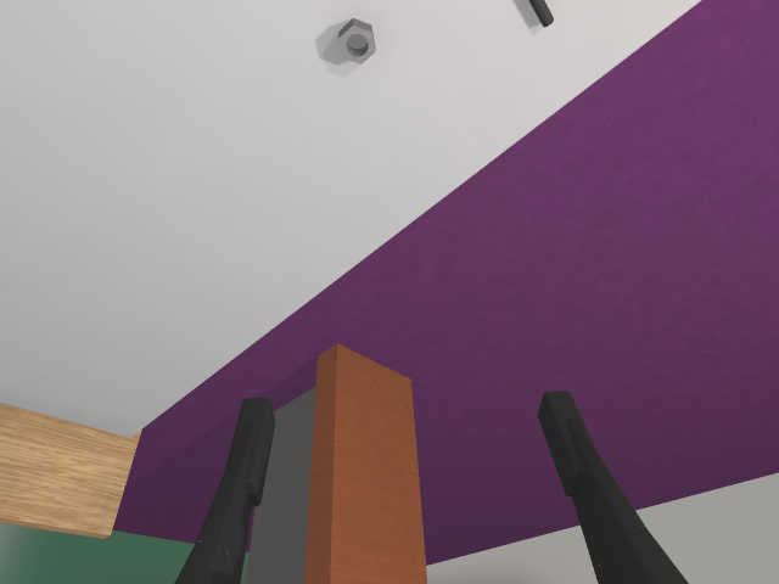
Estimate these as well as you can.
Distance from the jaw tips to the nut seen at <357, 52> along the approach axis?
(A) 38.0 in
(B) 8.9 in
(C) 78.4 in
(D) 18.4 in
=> B
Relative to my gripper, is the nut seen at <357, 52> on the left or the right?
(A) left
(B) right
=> A
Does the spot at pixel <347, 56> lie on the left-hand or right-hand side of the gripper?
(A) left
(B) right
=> A
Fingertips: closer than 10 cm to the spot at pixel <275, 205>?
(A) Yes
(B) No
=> B
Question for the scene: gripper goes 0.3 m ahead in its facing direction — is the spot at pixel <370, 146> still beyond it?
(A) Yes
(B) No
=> B
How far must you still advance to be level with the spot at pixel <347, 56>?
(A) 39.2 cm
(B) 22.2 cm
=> B
